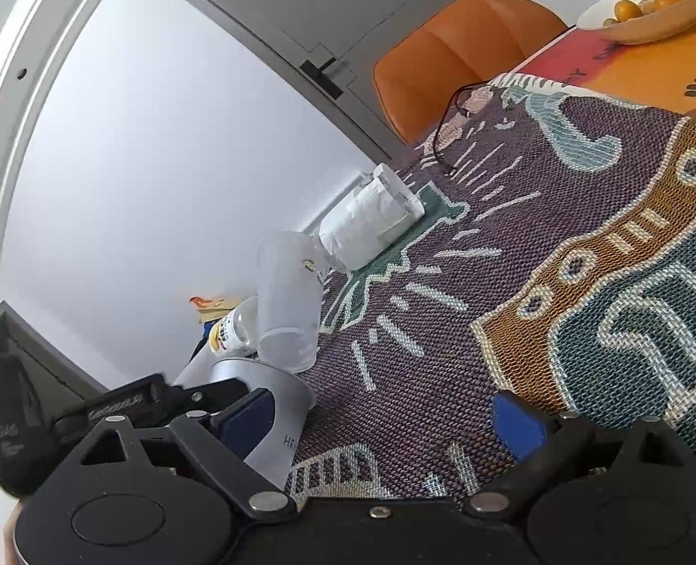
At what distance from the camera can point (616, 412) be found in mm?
102

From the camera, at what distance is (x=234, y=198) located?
1805 mm

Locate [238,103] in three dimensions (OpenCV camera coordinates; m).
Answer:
(-0.522, -0.836, 1.573)

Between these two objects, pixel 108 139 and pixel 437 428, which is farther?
pixel 108 139

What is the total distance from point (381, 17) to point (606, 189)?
163.1cm

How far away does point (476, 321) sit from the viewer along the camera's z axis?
0.646ft

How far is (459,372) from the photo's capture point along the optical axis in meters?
0.180

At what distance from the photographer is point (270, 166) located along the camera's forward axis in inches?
68.05

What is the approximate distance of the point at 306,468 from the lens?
0.753ft

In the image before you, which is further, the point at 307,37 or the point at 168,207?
the point at 168,207

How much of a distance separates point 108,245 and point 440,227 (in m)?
2.185

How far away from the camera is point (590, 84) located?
276 mm

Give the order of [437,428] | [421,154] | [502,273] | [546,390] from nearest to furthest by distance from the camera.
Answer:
[546,390], [437,428], [502,273], [421,154]

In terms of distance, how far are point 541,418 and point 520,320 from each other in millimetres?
85

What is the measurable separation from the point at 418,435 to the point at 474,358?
0.048m

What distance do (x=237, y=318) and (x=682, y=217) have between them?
41.3 centimetres

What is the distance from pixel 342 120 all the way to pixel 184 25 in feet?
3.096

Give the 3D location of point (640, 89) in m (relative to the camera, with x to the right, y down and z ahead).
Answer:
(0.233, -0.166, 0.209)

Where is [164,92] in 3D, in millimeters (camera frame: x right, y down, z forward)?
(-916, -940, 1525)

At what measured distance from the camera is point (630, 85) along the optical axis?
223mm

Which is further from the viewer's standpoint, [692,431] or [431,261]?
[431,261]

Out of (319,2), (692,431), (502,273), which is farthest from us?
(319,2)

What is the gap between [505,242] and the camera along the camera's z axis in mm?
217
